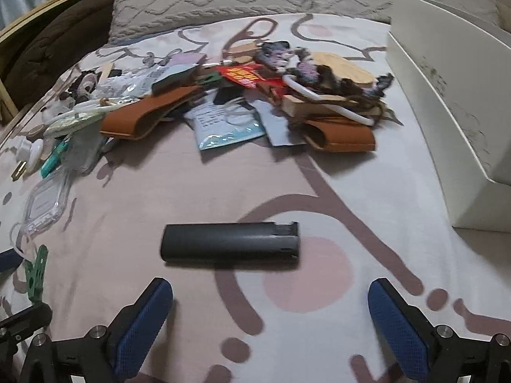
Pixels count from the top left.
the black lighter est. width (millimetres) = 21
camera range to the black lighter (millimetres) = 123
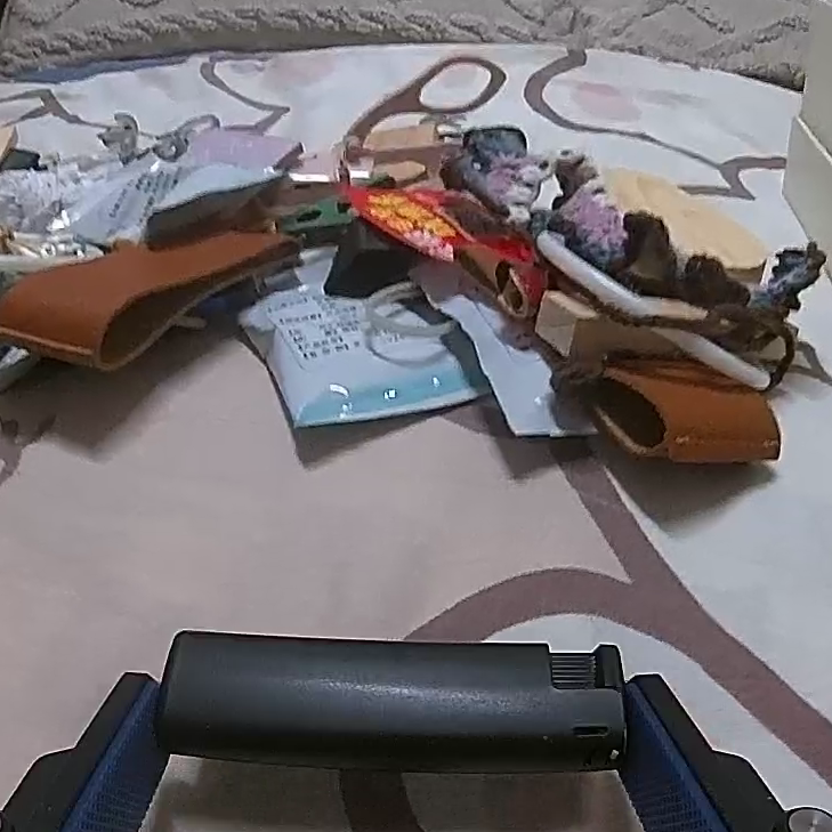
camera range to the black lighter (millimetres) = 107
